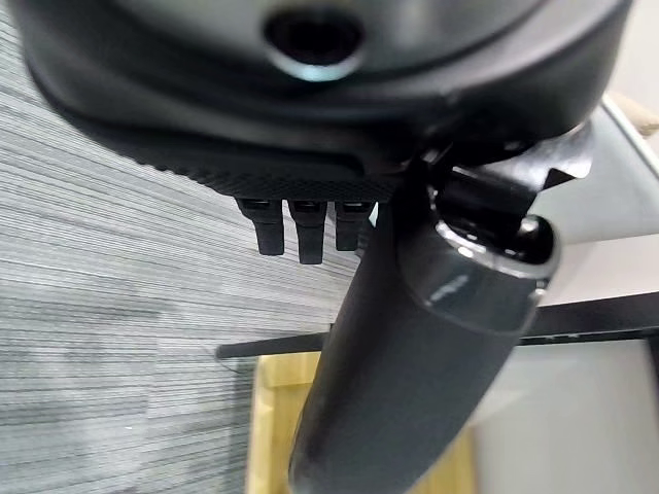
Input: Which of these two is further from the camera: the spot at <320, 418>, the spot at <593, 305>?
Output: The spot at <593, 305> is further.
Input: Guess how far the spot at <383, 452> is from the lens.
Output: 0.086 metres or so.
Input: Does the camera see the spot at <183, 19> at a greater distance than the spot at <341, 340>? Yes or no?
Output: No
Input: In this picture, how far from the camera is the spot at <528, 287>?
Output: The spot at <528, 287> sits about 0.061 metres away.
